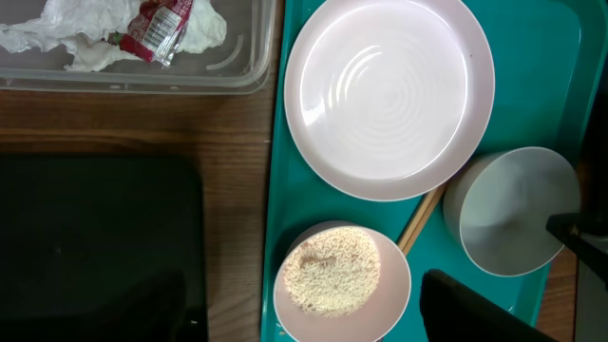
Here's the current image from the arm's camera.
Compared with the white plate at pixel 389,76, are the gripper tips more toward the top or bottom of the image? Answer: Bottom.
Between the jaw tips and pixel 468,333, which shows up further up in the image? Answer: The jaw tips.
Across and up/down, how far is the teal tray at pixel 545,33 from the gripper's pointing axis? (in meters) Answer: Right: 0.227 m, up: 0.063 m.
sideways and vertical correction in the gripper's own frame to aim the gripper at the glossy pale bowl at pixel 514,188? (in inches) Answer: Right: 8.5 in, down: 3.2 in.
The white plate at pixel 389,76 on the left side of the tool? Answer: No.
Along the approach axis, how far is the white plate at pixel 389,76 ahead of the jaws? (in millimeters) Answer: ~212 mm.
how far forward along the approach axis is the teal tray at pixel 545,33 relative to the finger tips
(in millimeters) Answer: ~246 mm.
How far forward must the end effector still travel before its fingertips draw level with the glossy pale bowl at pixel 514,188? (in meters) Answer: ~0.206 m.
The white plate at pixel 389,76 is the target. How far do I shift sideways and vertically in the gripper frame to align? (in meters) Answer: Right: 0.075 m, up: 0.028 m.
